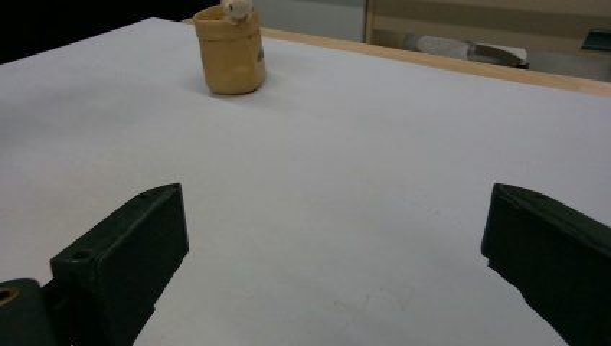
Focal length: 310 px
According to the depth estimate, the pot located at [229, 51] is 32.0 centimeters from the camera.
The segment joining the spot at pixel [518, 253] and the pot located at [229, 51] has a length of 30.9 centimeters.
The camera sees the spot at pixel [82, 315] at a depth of 5.9 centimeters.
